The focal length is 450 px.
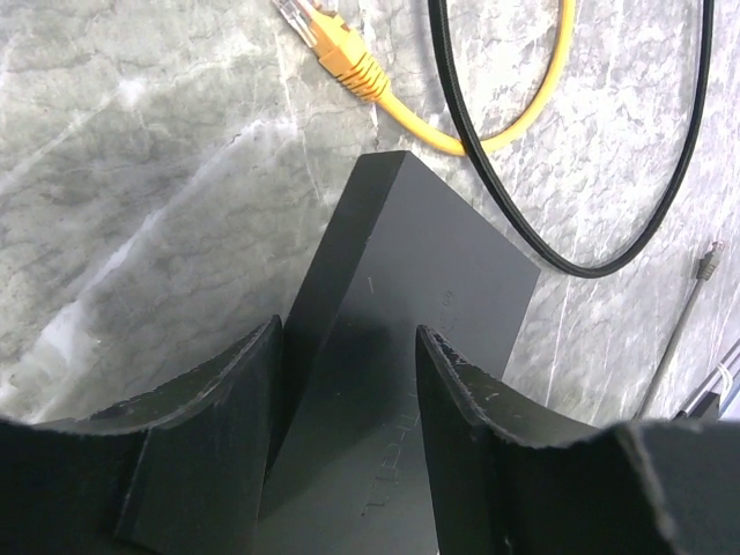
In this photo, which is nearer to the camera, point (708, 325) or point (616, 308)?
point (616, 308)

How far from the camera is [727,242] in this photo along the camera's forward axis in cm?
49.0

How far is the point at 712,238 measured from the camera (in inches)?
17.78

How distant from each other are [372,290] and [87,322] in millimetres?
81

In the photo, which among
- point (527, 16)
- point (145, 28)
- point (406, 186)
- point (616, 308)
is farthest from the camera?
point (616, 308)

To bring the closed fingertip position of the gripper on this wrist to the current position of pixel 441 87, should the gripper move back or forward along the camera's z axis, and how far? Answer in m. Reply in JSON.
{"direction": "forward", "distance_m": 0.037}

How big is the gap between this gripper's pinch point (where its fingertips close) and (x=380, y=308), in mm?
13

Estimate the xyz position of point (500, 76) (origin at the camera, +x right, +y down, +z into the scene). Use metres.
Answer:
(0.061, -0.095, 0.209)

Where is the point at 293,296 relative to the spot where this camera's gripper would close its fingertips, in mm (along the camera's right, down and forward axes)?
(-20, -12, 8)

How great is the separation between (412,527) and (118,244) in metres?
0.146

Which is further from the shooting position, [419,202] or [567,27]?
[567,27]

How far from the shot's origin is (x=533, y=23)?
21.9 cm

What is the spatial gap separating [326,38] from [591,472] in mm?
140

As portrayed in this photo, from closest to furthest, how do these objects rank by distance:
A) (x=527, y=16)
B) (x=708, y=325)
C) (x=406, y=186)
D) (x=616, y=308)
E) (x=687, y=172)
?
(x=406, y=186) < (x=527, y=16) < (x=616, y=308) < (x=687, y=172) < (x=708, y=325)

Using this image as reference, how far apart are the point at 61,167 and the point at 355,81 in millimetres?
90

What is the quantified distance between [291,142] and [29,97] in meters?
0.070

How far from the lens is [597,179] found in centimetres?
28.2

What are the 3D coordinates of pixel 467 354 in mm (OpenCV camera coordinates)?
(39, 29, 179)

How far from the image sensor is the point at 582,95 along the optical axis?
0.841ft

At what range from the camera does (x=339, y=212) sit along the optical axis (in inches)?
6.31

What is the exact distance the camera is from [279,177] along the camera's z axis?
0.147 meters

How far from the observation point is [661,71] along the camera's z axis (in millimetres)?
320

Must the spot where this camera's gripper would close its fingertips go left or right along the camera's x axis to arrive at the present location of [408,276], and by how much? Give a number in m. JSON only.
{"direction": "right", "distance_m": 0.020}

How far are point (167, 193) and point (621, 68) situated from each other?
287mm

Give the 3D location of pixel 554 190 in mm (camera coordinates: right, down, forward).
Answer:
(104, -51, 253)

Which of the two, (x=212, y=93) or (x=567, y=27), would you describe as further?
(x=567, y=27)

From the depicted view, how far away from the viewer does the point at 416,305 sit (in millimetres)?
159
